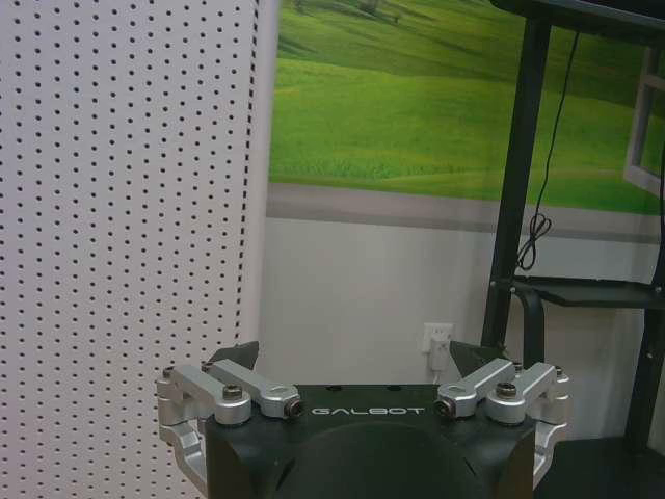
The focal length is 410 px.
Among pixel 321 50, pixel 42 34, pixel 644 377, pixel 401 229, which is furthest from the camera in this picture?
pixel 644 377

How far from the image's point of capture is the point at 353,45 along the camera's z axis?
3.113 feet

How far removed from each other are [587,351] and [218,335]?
3.853 ft

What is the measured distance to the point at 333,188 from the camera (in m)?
0.99

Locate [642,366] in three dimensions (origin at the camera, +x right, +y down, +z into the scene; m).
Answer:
(0.862, 0.308, 1.136)

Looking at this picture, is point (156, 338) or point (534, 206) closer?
point (156, 338)

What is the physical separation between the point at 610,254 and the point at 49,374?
1339 millimetres

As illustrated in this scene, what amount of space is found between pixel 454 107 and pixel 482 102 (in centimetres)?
7.8

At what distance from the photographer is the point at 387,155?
3.298 ft

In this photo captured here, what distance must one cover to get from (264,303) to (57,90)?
0.67 metres

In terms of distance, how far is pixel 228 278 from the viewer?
1.525 ft

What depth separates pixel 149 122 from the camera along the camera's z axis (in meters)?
0.42

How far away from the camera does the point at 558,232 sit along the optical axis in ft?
3.72

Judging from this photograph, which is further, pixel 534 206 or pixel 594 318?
pixel 594 318

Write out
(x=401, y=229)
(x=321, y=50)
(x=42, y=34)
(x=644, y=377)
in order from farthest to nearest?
(x=644, y=377), (x=401, y=229), (x=321, y=50), (x=42, y=34)

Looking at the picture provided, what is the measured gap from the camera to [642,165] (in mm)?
1152

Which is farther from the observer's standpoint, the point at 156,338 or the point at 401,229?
the point at 401,229

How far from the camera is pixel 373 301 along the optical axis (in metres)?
1.06

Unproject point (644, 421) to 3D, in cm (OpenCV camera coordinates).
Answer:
(87.2, 46.4, 114.3)

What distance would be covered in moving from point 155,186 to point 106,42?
14.6cm

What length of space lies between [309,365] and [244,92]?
767 mm

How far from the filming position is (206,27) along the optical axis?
0.42 metres

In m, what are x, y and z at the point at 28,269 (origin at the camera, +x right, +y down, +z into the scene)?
(-0.317, 0.014, 0.421)
